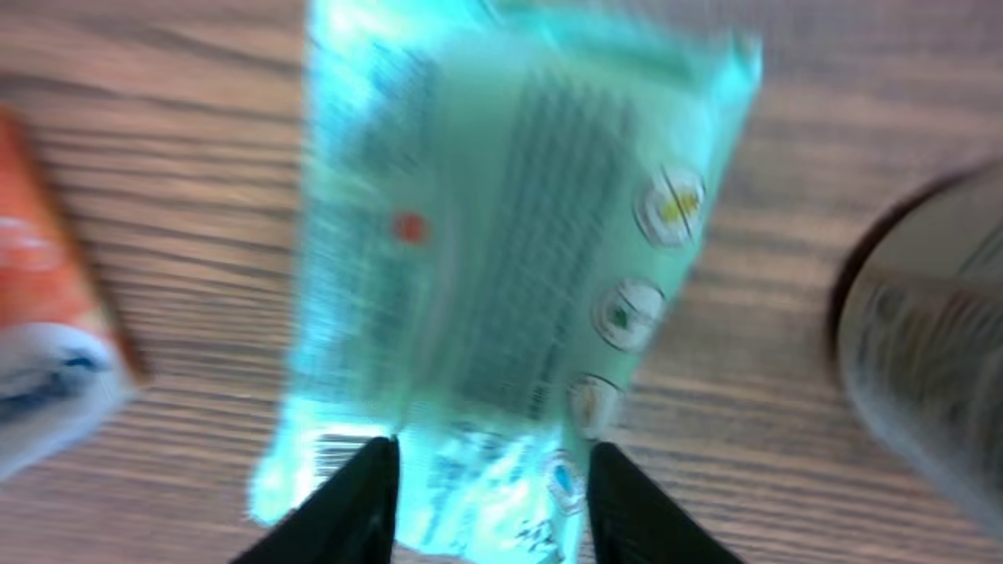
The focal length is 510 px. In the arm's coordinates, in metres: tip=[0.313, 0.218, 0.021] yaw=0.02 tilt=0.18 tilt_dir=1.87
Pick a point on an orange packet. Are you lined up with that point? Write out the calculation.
Orange packet: at (71, 376)
Going straight down, the gripper lands at: (503, 392)
Gap right in the image ≈ -0.096 m
Gap up in the image ≈ 0.008 m
Image right, in the arm's axes = (cos(yaw), sin(yaw)) = (cos(0.02), sin(0.02)) = (1.000, 0.020)
Image up, in the arm's axes = (-sin(yaw), cos(yaw)) = (-0.020, 1.000)
Move = gap right × image right + gap up × image up = -0.096 × (1.000, 0.020) + 0.008 × (-0.020, 1.000) = (-0.096, 0.006) m
Target = tip + move = (0.313, 0.218) + (-0.096, 0.006) = (0.217, 0.224) m
Distance to move = √((-0.096)² + 0.006²) = 0.096 m
Lined up (within 0.02 m)? 0.096 ≥ 0.02, so no
